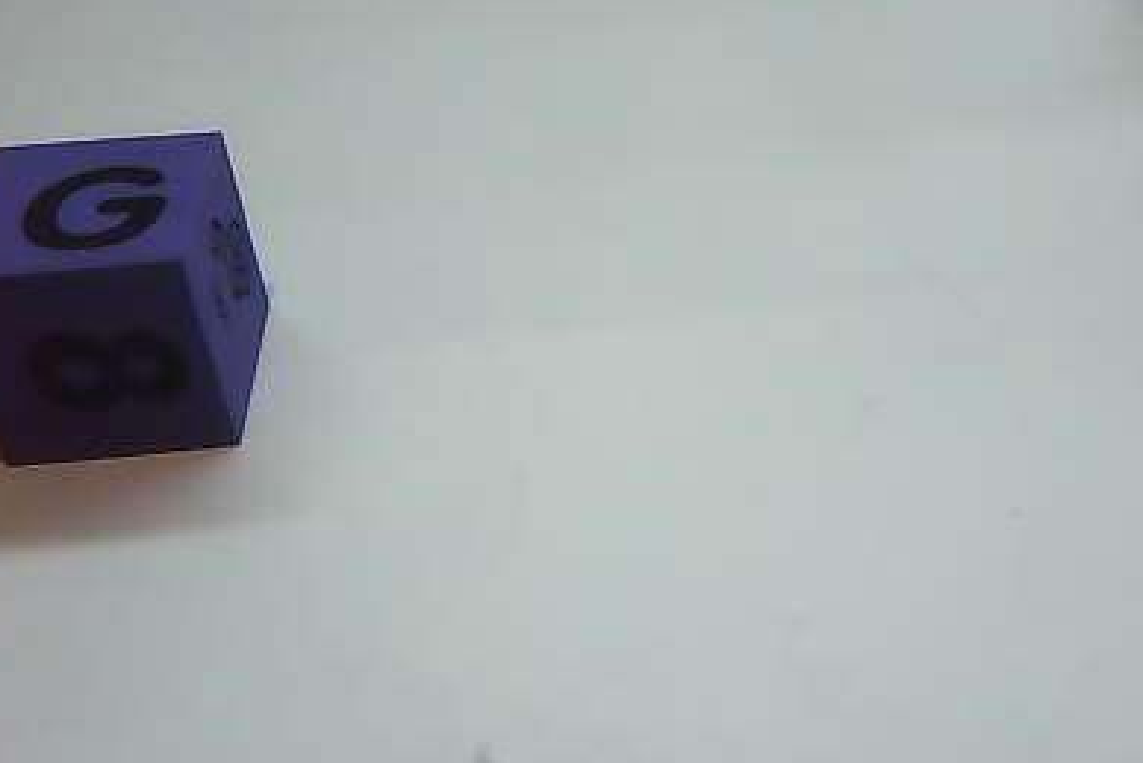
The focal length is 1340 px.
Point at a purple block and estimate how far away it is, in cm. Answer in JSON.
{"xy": [92, 281], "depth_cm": 26.7}
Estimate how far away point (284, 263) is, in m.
0.35
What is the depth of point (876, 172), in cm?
37.2
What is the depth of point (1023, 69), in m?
0.41
